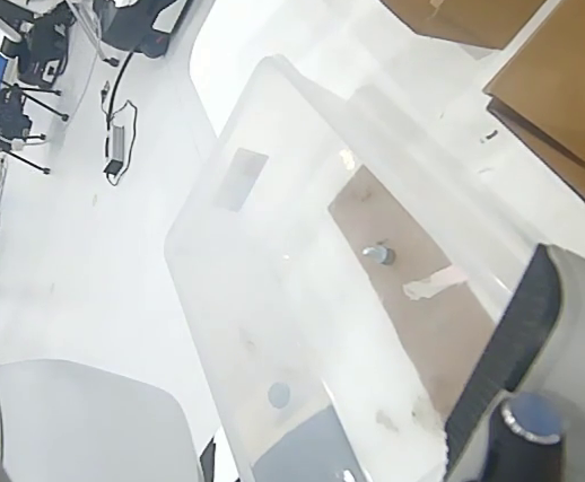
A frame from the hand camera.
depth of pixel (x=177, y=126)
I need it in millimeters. 2409 mm
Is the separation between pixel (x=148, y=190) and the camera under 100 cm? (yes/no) no
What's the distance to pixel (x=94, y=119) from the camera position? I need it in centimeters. 325.6 cm
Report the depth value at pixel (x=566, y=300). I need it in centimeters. 8.7 cm
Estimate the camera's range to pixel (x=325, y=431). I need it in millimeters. 404 mm
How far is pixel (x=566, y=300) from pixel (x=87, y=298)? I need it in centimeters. 292.2 cm
